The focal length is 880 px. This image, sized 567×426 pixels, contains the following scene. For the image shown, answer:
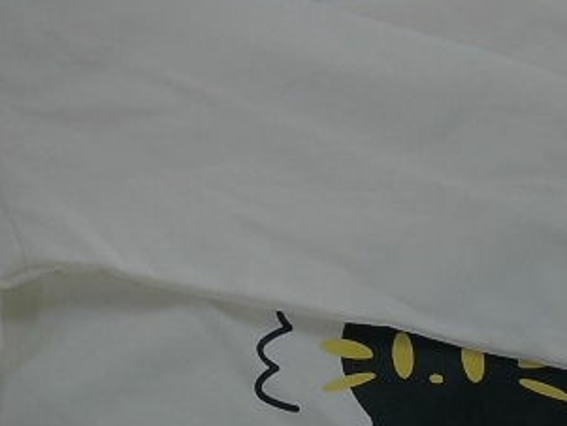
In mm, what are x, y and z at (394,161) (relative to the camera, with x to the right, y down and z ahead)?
(49, -22, 386)

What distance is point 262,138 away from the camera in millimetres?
380

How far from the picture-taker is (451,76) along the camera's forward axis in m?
0.409

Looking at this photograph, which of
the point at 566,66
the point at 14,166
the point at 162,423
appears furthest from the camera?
the point at 566,66

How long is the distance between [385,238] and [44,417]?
6.09 inches

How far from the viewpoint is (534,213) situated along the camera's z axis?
15.27 inches

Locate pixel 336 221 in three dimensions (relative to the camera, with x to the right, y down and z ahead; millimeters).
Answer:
(22, 4, 369)

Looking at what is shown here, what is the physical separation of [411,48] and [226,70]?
8.8 centimetres

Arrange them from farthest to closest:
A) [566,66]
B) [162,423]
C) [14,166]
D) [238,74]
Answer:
1. [566,66]
2. [238,74]
3. [14,166]
4. [162,423]

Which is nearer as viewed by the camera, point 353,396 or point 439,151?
point 353,396

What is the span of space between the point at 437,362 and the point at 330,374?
4.6cm

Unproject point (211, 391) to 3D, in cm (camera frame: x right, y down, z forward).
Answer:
(-2.7, 6.8, 33.2)

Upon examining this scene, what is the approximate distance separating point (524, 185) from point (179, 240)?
0.156 meters

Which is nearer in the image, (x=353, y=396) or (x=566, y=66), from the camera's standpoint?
(x=353, y=396)

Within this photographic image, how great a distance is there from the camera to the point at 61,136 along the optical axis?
0.362 m

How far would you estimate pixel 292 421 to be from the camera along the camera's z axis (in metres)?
0.334

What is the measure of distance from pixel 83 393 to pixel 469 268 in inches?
6.57

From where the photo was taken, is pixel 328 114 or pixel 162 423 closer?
pixel 162 423

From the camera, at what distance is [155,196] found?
35.9 cm

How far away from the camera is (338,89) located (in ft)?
1.301

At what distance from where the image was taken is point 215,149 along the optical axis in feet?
1.224

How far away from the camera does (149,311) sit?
34.0cm

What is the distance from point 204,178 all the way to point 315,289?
0.215 feet
